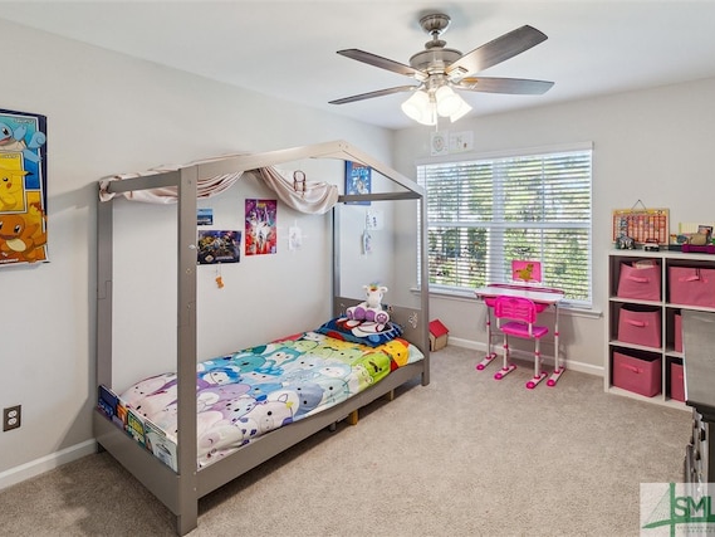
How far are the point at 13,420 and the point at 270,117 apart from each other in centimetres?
265

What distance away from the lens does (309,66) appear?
288cm

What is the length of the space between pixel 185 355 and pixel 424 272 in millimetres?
2181

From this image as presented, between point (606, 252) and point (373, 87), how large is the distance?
2366 millimetres

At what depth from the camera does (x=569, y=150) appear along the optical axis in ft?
12.5

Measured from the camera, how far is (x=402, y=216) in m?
5.01

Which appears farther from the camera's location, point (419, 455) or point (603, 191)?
point (603, 191)

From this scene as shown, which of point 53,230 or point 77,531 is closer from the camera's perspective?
point 77,531

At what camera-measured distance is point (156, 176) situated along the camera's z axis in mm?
2142

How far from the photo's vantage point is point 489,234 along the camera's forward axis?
14.6ft

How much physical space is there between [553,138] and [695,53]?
4.22 feet

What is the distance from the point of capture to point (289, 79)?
10.3 ft

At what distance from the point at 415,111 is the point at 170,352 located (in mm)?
2261

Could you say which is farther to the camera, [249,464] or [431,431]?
[431,431]

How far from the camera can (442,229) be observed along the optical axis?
4769 millimetres

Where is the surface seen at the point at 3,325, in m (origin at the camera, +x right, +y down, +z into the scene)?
(-1.87, 0.30, 2.32)

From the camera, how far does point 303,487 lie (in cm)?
230

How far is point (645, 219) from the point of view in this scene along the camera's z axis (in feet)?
11.4

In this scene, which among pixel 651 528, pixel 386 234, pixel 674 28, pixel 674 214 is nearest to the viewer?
pixel 651 528

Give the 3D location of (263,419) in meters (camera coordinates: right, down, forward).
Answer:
(-0.51, 0.82, 2.34)

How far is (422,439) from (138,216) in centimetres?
232

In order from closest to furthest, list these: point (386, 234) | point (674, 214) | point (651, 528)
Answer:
point (651, 528), point (674, 214), point (386, 234)

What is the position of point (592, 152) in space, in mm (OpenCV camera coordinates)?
(2067, -1016, 3730)
